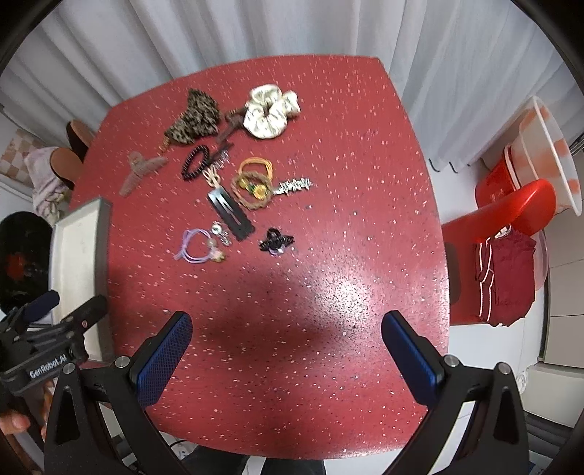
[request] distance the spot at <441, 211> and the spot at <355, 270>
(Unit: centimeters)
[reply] About 88.6 centimeters.
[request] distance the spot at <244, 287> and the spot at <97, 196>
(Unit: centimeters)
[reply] About 39.0 centimeters.
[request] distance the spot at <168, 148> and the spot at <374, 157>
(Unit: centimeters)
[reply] About 34.9 centimeters.
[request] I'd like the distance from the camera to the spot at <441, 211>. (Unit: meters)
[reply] About 0.852 meters.
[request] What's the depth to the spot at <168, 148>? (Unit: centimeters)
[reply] About 33.7 centimeters.
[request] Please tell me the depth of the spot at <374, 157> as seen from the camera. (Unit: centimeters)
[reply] About 29.6 centimeters.
